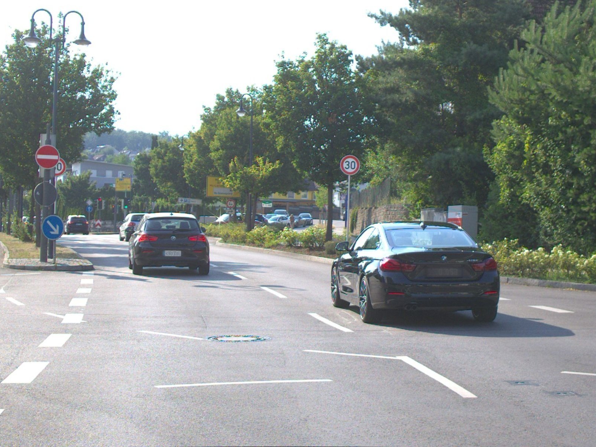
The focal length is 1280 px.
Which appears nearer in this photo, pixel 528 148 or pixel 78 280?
pixel 78 280

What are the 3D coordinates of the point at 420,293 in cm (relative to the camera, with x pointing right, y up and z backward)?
(154, -87, -1605)

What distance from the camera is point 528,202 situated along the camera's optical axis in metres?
33.1

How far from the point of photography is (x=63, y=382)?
1098cm

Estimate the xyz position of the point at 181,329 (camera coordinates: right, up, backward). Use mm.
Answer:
(-1470, -1329, -16128)

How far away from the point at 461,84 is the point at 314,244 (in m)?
7.82

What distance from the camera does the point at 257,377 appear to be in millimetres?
11413

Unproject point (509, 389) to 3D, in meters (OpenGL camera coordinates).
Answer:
(1.79, -1.40, -10.86)

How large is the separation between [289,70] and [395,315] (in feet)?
86.3

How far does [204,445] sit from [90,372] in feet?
12.2

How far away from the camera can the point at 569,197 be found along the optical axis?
3113 cm

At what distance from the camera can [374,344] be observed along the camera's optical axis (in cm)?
1447

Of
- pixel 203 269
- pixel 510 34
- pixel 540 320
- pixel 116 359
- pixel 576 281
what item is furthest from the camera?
pixel 510 34

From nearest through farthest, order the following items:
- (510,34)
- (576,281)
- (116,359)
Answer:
(116,359)
(576,281)
(510,34)

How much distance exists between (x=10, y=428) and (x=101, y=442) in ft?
2.77

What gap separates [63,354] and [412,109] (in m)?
30.0

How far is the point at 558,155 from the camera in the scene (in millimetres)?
31830

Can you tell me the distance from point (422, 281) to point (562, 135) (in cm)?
1657

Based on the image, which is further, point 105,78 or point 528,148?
point 105,78

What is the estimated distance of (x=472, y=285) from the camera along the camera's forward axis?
54.0 ft

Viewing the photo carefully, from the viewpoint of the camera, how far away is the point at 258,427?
881cm

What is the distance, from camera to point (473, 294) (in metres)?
16.4

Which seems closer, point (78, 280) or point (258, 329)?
point (258, 329)
